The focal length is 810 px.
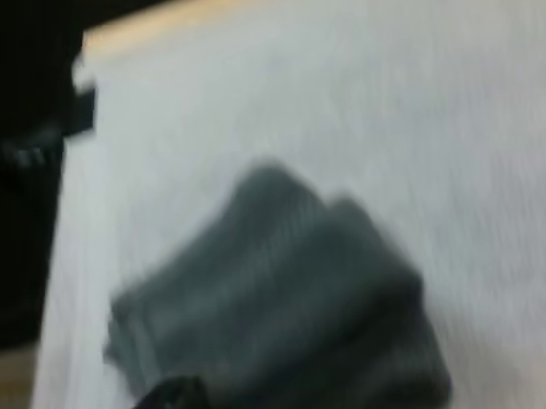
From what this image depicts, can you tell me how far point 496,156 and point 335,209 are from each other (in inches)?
4.94

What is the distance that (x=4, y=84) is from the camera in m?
0.848

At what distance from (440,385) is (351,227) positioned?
90 millimetres

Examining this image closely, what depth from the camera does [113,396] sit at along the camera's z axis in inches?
18.09

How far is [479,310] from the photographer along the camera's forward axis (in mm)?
416

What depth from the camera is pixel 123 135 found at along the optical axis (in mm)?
644

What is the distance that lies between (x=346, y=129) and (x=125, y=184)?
0.550ft

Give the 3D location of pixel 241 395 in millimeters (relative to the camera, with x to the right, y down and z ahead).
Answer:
(-14, 86, 362)

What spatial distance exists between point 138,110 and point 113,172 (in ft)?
0.233

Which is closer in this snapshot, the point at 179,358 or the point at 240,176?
the point at 179,358

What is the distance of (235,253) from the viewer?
41.7cm

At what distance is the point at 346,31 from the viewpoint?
63.9cm

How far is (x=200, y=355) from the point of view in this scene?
375 mm

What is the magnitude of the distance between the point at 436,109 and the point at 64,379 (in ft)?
0.954

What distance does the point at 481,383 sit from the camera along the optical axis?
0.387 metres

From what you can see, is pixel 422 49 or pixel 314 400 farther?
pixel 422 49

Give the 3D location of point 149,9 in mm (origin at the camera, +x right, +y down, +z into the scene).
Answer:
(-114, -180, 768)

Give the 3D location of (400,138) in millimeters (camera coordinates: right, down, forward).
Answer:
(85, -44, 531)

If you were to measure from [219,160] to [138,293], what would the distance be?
173 mm

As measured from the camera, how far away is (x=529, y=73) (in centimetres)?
53.1

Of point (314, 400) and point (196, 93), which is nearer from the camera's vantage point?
point (314, 400)
